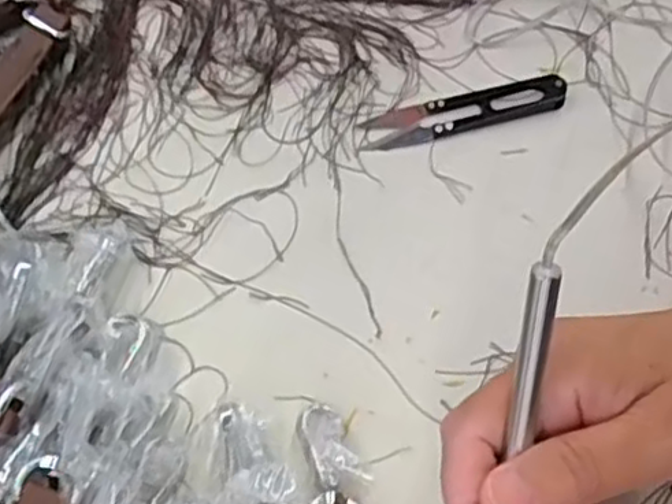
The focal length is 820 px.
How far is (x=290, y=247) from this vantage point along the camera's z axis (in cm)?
37.6

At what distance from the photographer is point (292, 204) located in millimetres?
387

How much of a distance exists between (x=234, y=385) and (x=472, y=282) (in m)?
0.112

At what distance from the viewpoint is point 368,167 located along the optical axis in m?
0.394

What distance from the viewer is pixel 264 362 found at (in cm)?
34.9

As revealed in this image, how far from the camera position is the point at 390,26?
435mm

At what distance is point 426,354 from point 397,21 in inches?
7.43

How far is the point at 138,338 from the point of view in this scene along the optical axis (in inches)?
13.83

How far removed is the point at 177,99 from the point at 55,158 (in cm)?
6.4

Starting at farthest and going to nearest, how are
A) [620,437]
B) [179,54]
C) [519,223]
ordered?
[179,54] > [519,223] > [620,437]

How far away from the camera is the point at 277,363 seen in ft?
1.141

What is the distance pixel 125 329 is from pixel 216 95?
0.445ft

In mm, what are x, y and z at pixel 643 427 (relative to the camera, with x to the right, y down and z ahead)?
(93, 53, 235)

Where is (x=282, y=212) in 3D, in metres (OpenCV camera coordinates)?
(-0.024, -0.017, 0.385)

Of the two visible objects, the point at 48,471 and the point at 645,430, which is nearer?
the point at 645,430

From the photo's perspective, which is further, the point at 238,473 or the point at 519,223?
the point at 519,223

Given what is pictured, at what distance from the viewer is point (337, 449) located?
0.307 m

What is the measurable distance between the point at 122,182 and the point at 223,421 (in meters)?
0.140

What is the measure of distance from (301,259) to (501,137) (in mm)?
113

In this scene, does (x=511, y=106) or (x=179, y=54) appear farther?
(x=179, y=54)

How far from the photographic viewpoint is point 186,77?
0.431m

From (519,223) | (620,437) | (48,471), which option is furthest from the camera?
(519,223)

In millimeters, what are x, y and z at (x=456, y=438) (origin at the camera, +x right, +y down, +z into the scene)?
(37, 57, 246)
